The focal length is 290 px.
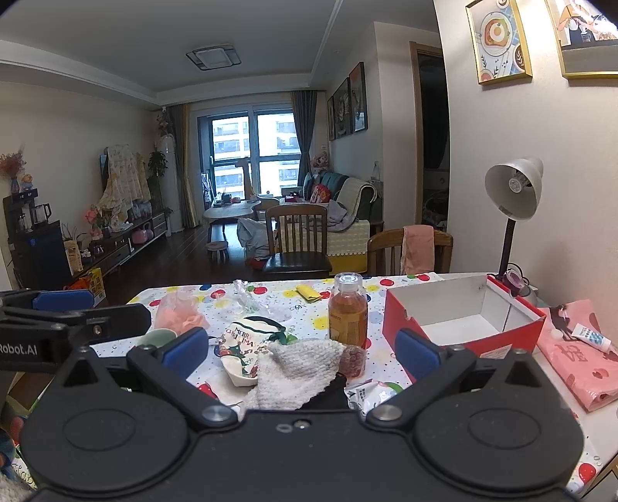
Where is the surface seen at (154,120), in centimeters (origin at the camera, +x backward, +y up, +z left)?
(-405.2, 245.3, 256.1)

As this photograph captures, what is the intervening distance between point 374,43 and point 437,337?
230.7 centimetres

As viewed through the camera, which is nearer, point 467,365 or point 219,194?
point 467,365

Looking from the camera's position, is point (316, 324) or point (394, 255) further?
point (394, 255)

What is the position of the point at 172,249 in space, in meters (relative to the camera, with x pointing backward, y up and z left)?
(-3.771, 0.193, 1.848)

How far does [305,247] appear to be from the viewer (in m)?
2.12

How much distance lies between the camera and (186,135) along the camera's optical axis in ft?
14.07

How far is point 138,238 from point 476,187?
3.77m

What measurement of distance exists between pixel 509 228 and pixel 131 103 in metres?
4.66

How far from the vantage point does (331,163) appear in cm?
431.5

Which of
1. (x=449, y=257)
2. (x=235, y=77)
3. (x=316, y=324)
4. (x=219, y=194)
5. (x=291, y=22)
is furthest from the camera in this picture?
(x=219, y=194)

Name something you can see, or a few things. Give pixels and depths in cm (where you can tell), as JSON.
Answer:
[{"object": "pink bag", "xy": [576, 367]}, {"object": "orange drink bottle", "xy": [348, 308], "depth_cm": 42.5}, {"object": "open red box", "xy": [464, 319], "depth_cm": 60.0}, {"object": "desk lamp", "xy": [514, 192], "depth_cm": 50.0}, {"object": "white knitted cloth", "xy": [299, 372], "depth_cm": 42.7}]

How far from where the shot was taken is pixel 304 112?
14.221 ft

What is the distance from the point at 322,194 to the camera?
3.41 m

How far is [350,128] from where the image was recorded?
2965mm

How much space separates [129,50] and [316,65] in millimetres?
2214

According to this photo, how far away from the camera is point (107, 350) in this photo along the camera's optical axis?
538 millimetres

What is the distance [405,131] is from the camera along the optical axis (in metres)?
2.01
